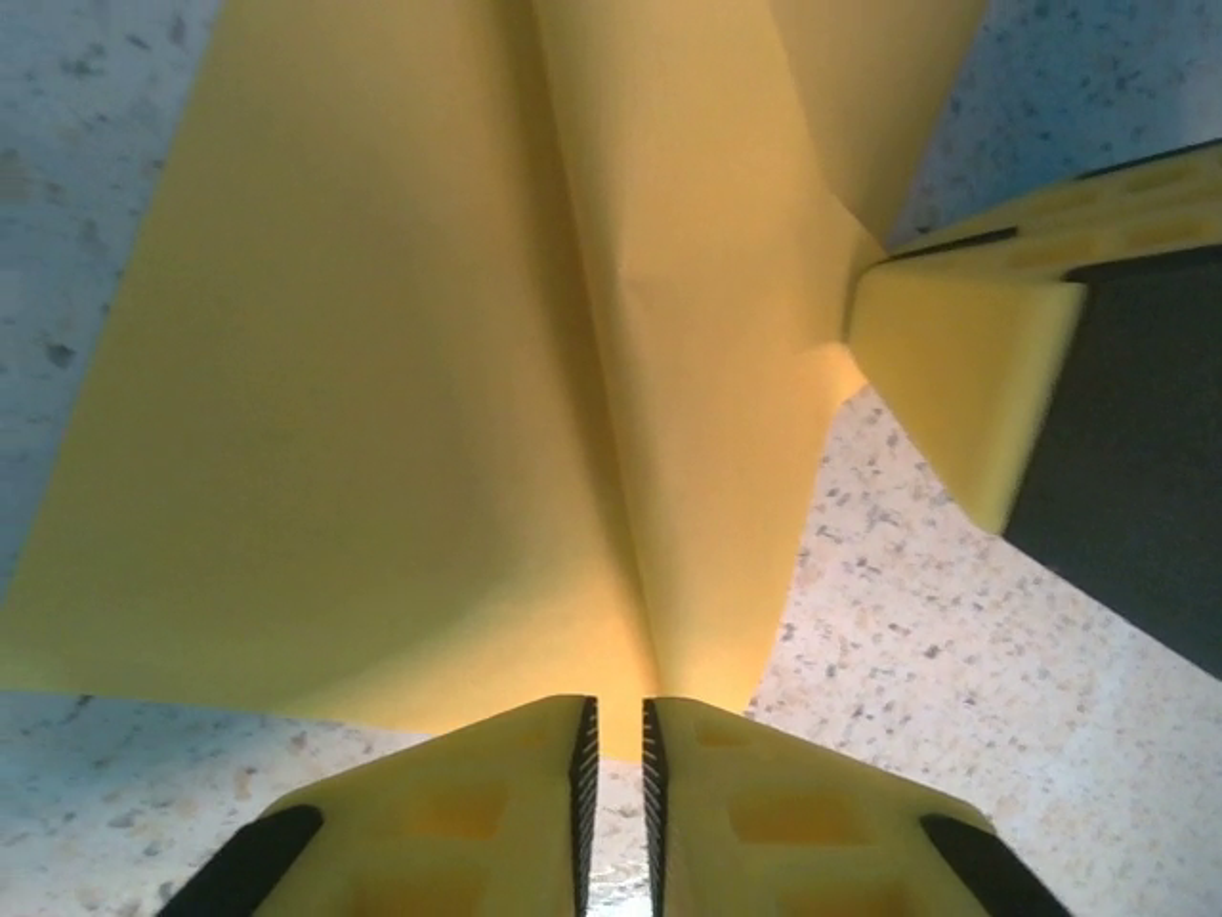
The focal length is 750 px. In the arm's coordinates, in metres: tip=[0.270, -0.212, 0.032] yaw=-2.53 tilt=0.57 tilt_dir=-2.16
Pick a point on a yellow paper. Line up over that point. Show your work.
Yellow paper: pixel (472, 373)
Going straight down, the gripper lands at: (543, 648)
Gap right in the image ≈ -0.009 m
Gap up in the image ≈ 0.042 m
Image right, in the arm's axes = (cos(yaw), sin(yaw)) = (cos(-2.53), sin(-2.53)) = (-0.819, -0.574)
Image up, in the arm's axes = (-sin(yaw), cos(yaw)) = (0.574, -0.819)
Move = gap right · image right + gap up · image up = -0.009 · (-0.819, -0.574) + 0.042 · (0.574, -0.819) = (0.031, -0.029) m
Goal = tip + move = (0.270, -0.212) + (0.031, -0.029) = (0.301, -0.241) m
Distance to move = √(0.031² + (-0.029)²) = 0.042 m
Lined up before the move (within 0.02 m)? 0.042 ≥ 0.02, so no
